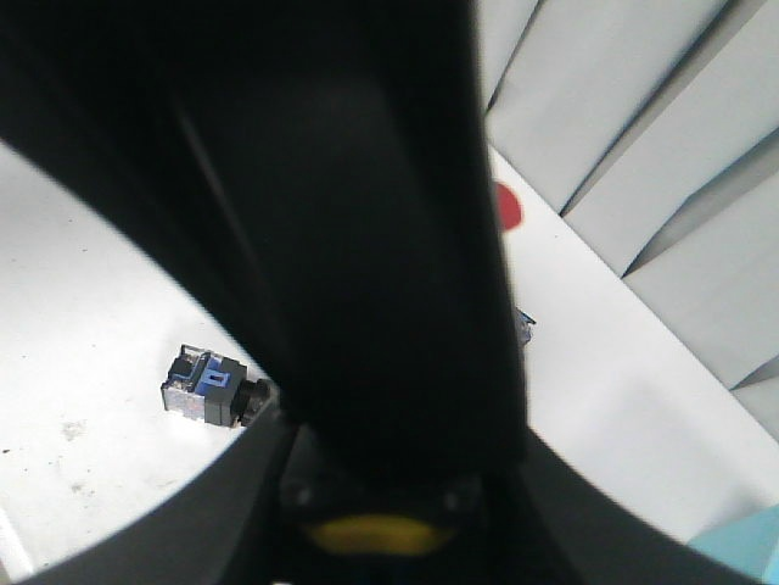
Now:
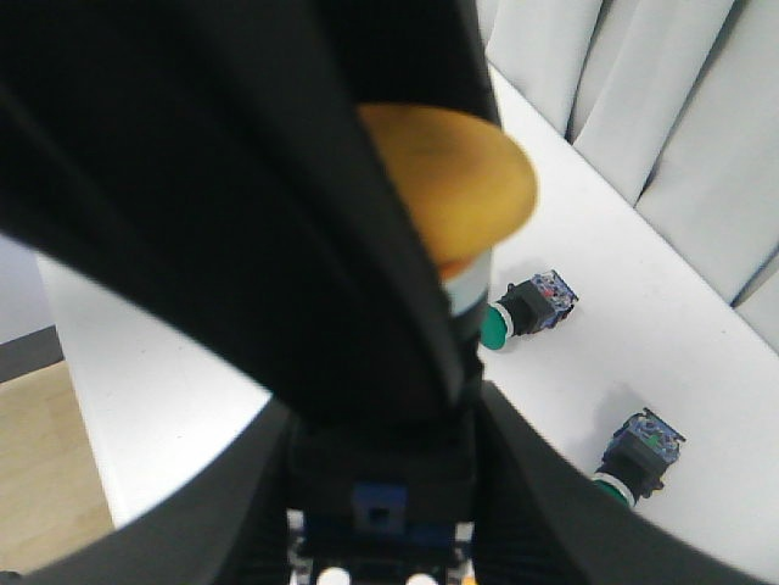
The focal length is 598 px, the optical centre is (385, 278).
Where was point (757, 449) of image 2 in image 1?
[587, 330]
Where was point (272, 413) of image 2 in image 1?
on the gripper
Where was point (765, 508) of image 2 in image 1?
[596, 378]
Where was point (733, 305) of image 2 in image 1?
[562, 212]
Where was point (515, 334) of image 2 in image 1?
hidden
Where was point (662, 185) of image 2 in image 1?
[504, 102]
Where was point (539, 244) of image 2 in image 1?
hidden
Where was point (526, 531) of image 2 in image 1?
on the gripper
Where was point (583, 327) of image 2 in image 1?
hidden
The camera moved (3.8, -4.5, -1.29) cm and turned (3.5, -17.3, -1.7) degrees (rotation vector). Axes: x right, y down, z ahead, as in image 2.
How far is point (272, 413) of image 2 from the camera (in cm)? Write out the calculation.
Match in image 1: it moves with the camera, so can't triangulate
Estimated depth ~ 10.0 cm
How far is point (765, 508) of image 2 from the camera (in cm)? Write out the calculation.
Match in image 1: (596, 378)
Lens distortion: small
Without the rotation = (596, 378) rotated by (-3.5, 17.3, 1.7) degrees = (832, 448)
Shift in x = 832 - 765 = 67 px
Pixels from centre = 832 - 385 = 447 px
Depth = (focal length * move right - pixels from centre * move ahead) / shift = (598 * 3.8 - 447 * (-1.29)) / 67 = (2272.4 - (-576.63)) / 67 = 2849.03 / 67 = 42.5 cm
